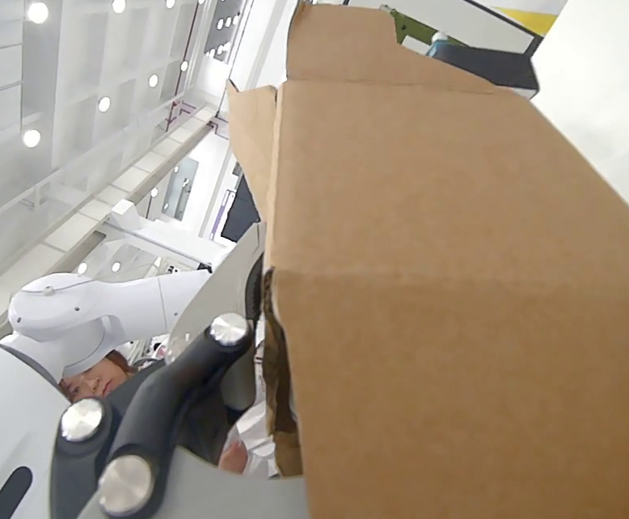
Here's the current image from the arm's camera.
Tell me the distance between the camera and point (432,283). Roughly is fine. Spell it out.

Seven centimetres.

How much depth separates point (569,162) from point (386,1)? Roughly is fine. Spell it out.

One hundred twenty-two centimetres.

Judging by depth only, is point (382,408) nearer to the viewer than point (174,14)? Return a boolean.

True

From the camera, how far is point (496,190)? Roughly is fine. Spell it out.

Nine centimetres.

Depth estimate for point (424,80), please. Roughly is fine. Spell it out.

Twelve centimetres.

